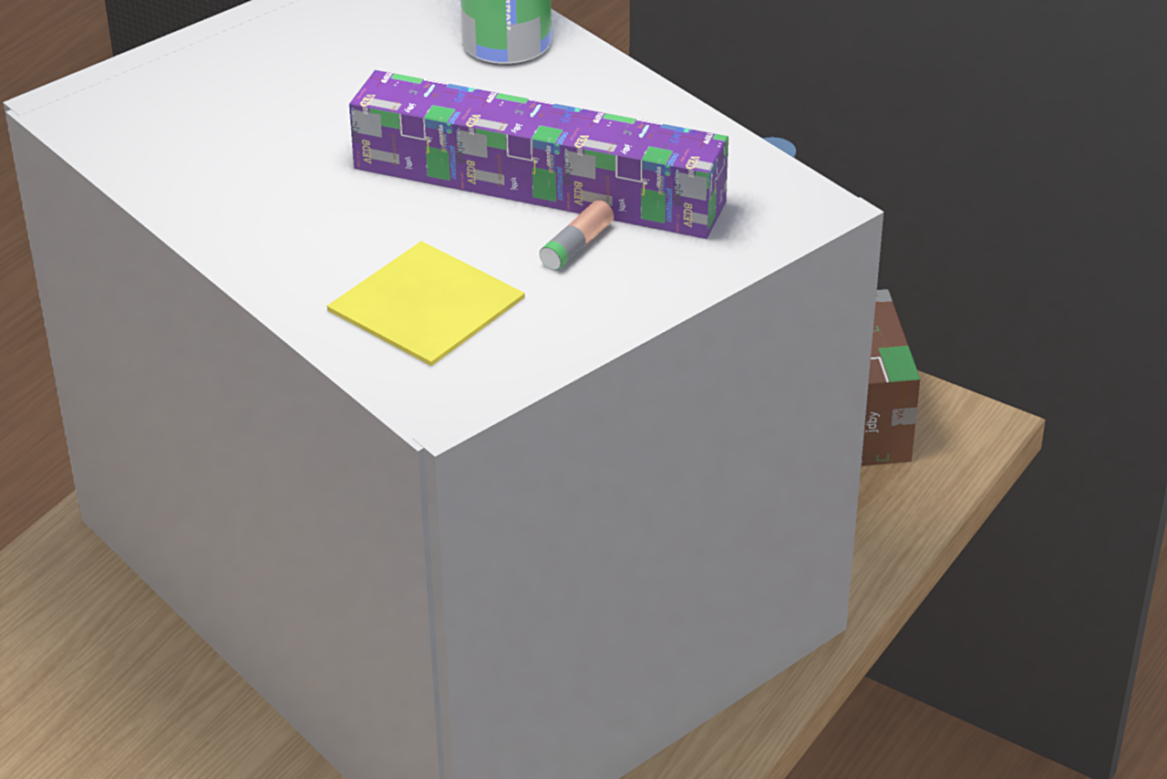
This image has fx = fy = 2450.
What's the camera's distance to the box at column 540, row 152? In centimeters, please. 130 centimeters
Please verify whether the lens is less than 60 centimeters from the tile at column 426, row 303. no
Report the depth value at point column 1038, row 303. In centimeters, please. 200 centimeters
